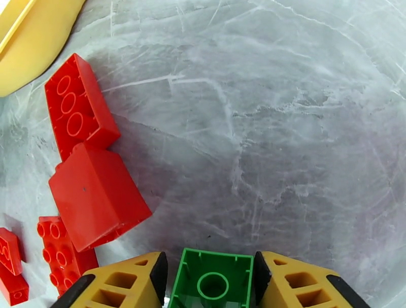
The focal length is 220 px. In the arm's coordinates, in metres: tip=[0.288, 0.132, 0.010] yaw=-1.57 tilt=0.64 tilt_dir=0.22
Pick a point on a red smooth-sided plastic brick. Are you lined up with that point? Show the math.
Red smooth-sided plastic brick: pixel (97, 203)
Where the gripper would land, going straight down: (213, 261)
Error right in the picture ≈ -0.043 m
Error up in the picture ≈ 0.027 m
Picture right, in the arm's axes = (cos(yaw), sin(yaw)) = (cos(-1.57), sin(-1.57)) = (0.001, -1.000)
Picture up, in the arm's axes = (-sin(yaw), cos(yaw)) = (1.000, 0.001)
Move = error right × picture right + error up × picture up = -0.043 × (0.001, -1.000) + 0.027 × (1.000, 0.001) = (0.027, 0.043) m
Target = tip + move = (0.288, 0.132) + (0.027, 0.043) = (0.315, 0.175) m
Distance to move = √(0.027² + 0.043²) = 0.051 m
Lined up (within 0.02 m)? 0.051 ≥ 0.02, so no
